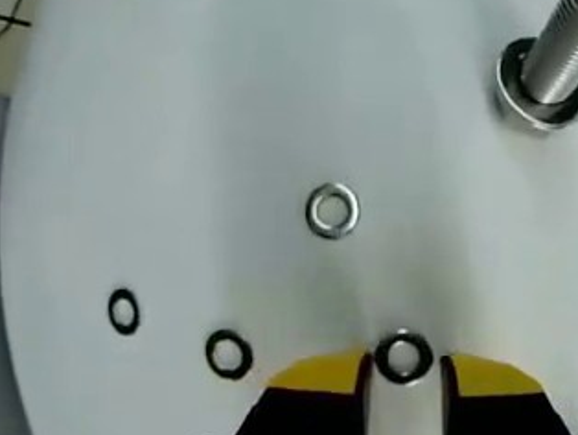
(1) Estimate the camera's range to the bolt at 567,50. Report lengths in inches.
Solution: 3.1 in from the camera.
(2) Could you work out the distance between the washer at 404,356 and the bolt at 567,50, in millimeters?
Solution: That's roughly 109 mm.
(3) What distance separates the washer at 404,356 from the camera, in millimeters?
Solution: It's 122 mm away.
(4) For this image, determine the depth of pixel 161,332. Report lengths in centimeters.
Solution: It's roughly 14.6 cm from the lens.
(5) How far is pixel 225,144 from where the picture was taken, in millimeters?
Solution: Its depth is about 151 mm.
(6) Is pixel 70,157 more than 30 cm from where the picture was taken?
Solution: No.
